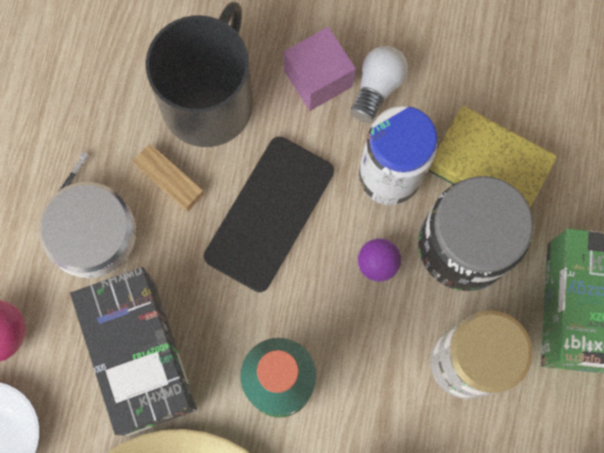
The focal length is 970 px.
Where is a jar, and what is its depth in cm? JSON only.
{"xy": [397, 155], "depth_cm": 80.7}
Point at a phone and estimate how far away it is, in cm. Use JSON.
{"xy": [269, 214], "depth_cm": 91.5}
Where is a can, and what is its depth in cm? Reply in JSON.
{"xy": [481, 356], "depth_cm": 77.6}
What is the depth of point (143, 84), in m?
0.950
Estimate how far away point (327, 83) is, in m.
0.901
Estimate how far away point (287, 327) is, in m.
0.901
